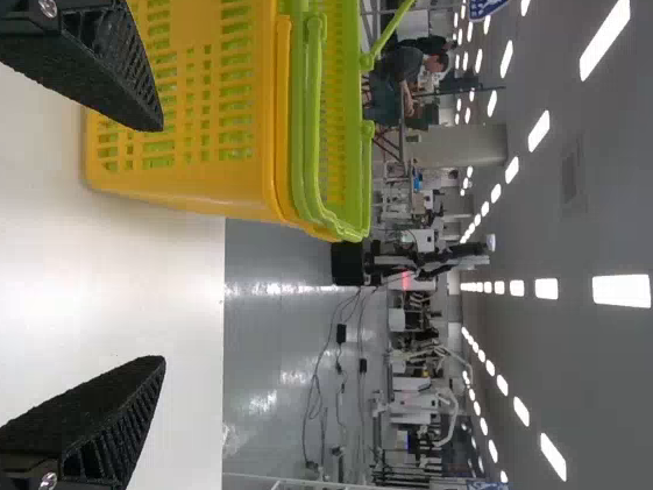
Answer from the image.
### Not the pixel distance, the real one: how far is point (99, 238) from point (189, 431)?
0.28 m

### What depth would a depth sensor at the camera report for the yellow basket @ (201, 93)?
0.35 m

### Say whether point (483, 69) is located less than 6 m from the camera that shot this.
Nope

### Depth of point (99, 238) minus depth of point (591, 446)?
-4.26 m

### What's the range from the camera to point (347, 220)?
0.55 m

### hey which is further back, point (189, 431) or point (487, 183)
Point (487, 183)

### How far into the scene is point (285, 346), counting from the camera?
3.14 m

